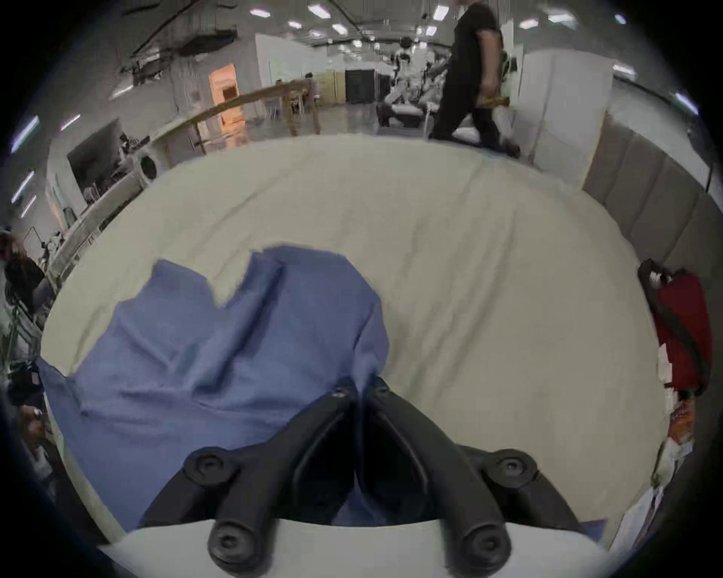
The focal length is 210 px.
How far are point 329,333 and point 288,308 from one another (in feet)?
0.135

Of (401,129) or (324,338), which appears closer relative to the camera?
(324,338)

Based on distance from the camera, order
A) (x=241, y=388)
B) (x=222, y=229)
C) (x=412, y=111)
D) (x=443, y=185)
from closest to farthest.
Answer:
(x=241, y=388)
(x=222, y=229)
(x=443, y=185)
(x=412, y=111)

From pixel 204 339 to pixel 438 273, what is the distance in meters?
0.227

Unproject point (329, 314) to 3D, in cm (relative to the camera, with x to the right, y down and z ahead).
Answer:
(-2.4, 1.9, 15.6)

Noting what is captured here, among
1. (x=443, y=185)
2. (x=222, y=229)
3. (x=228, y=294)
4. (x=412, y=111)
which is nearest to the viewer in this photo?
(x=228, y=294)

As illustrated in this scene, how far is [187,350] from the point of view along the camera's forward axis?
0.135m

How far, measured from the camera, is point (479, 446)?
0.112m

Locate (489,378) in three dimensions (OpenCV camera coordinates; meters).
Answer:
(0.103, 0.073, 0.144)

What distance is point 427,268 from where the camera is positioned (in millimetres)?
215

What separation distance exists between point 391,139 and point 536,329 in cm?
68.0

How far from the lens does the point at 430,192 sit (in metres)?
0.321

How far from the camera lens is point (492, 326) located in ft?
0.562

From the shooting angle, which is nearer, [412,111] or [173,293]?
[173,293]

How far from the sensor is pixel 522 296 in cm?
18.9

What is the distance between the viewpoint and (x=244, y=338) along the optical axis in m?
0.146

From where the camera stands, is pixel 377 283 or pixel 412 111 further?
pixel 412 111

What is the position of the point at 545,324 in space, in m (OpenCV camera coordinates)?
(0.193, 0.037, 0.167)

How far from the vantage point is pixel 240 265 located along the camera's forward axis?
0.225 m

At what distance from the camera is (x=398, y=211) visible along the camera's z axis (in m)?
0.283

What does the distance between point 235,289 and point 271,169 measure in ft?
1.218

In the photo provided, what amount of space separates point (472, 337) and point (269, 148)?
30.74 inches

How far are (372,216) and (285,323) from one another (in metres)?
0.186
